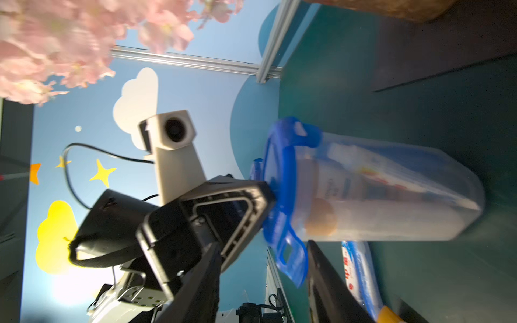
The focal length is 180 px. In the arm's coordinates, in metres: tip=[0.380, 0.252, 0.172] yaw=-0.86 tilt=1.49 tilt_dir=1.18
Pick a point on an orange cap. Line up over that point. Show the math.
Orange cap: pixel (322, 217)
Spot straight below the gripper: (500, 264)
Gap right in the picture ≈ 0.002 m
Gap up in the picture ≈ 0.019 m
Picture right, in the arm's axes = (cos(yaw), sin(yaw)) = (cos(-0.86), sin(-0.86)) = (0.652, -0.758)
Picture up, in the arm's axes = (-sin(yaw), cos(yaw)) = (0.758, 0.652)
Move = gap right × picture right + gap up × picture up = 0.002 × (0.652, -0.758) + 0.019 × (0.758, 0.652) = (0.016, 0.011) m
New position = tip + move = (0.380, 0.252) + (0.016, 0.011) = (0.396, 0.263) m
Length of the move = √(0.016² + 0.011²) = 0.019 m
Already lined up (within 0.02 m)? 0.019 < 0.02, so yes
